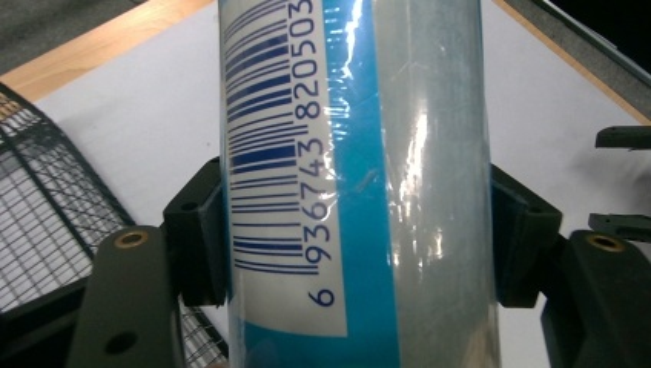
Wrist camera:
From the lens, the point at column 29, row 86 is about 30.3 cm away.
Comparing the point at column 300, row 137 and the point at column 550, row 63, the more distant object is the point at column 550, row 63.
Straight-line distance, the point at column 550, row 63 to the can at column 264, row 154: 41.7 cm.
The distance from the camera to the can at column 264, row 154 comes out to 6.9 cm.
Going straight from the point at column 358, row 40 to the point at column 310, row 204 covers 3.3 cm.
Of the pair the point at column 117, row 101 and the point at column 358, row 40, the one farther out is the point at column 117, row 101.
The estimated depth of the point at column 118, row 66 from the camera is 30.8 cm.
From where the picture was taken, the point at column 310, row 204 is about 6.5 cm away.
